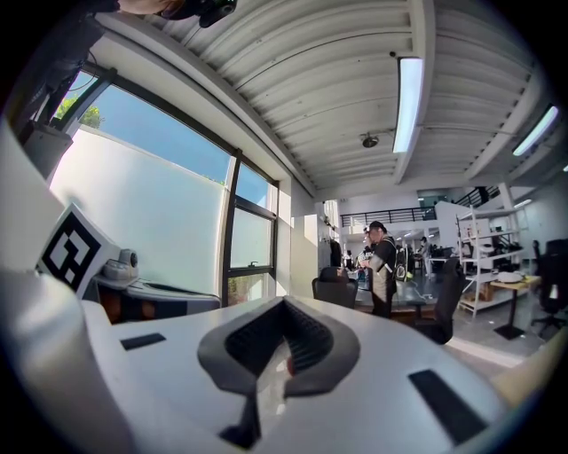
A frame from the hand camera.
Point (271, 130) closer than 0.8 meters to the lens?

No

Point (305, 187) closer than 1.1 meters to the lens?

No

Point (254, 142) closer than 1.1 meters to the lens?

No

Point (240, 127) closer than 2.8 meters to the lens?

Yes

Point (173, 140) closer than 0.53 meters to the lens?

No

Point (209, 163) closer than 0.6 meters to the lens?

No

